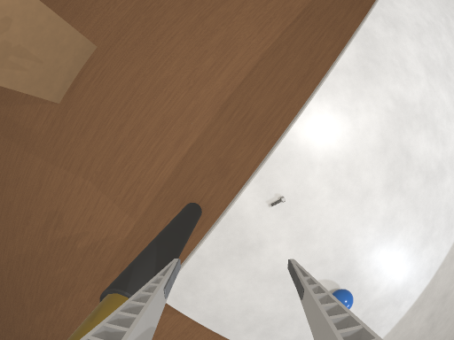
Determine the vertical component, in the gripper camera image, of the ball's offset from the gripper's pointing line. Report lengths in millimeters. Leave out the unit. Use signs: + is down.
155
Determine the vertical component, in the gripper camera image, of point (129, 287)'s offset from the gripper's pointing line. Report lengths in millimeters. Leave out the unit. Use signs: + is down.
155
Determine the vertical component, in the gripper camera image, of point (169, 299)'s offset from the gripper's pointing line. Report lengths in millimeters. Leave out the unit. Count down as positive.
171
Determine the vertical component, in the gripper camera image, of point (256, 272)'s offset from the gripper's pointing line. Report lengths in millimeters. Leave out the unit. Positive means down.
113
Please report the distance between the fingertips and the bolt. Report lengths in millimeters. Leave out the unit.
191
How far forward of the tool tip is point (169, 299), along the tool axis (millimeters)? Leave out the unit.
177
